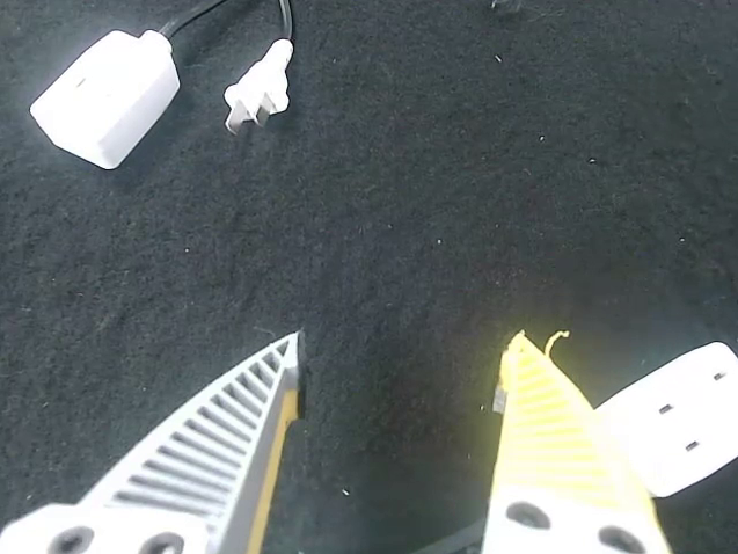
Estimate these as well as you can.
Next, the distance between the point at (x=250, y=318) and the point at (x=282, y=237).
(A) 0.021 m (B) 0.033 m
B
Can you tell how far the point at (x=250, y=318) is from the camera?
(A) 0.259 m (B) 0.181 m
B
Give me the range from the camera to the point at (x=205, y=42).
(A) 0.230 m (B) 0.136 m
A
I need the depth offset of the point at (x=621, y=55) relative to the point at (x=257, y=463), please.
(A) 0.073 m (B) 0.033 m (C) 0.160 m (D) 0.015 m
C
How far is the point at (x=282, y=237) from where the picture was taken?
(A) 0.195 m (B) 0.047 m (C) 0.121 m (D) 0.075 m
A
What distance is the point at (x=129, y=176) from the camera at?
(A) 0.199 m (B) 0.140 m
A
